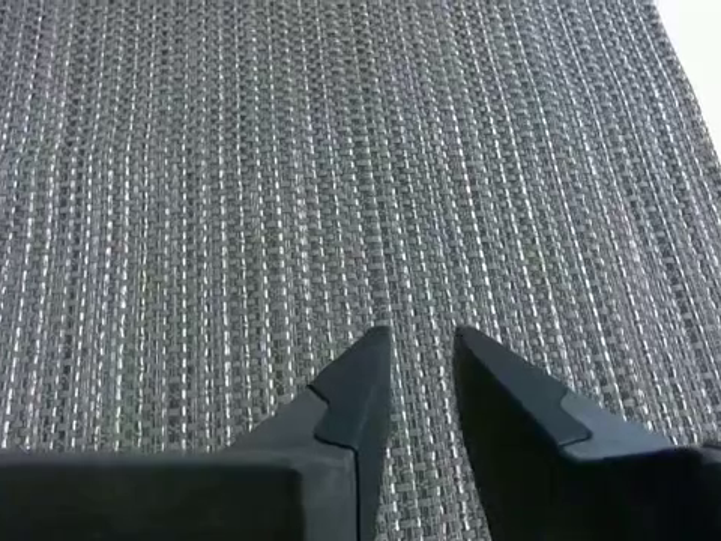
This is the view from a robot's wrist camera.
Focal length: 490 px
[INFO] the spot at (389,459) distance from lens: 16.2 cm
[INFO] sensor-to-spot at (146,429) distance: 17.0 cm
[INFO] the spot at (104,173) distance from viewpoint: 20.4 cm
